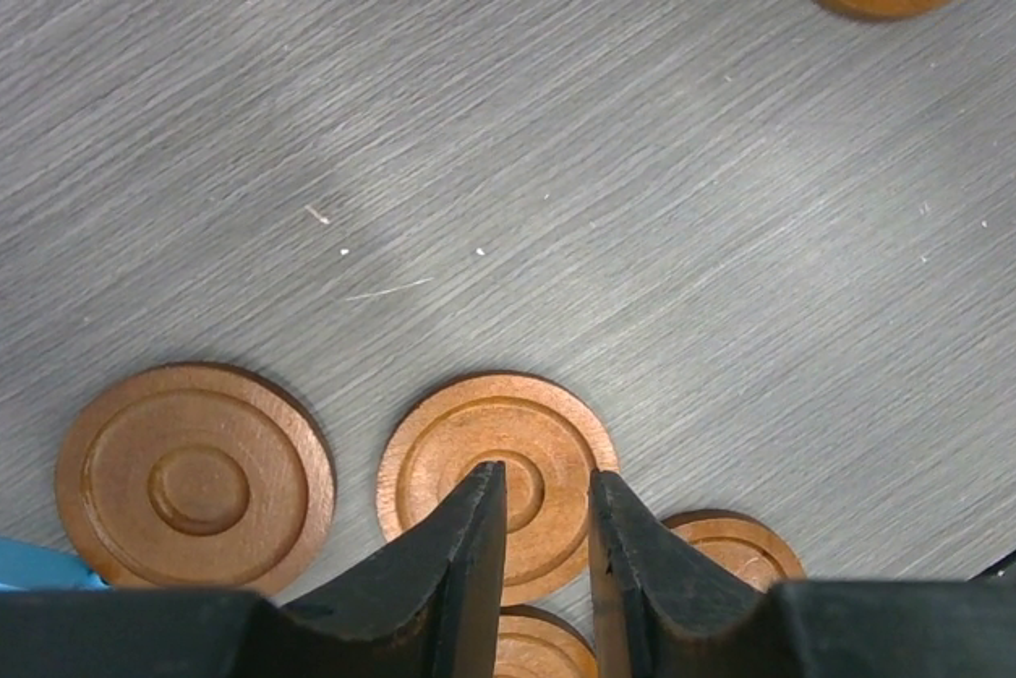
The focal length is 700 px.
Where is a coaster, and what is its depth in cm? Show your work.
Position in the image: (195, 466)
Opposite edges: (57, 468), (332, 484)
Size in the image = sqrt((332 - 57)**2 + (484 - 468)**2) = 275 px
Physical size ~ 10.8 cm
Distance from the camera = focal length * physical size / size in the image = 700 * 10.8 / 275 = 27.5 cm
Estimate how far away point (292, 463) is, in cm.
29.6
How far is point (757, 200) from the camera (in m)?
0.312
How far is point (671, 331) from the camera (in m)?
0.319
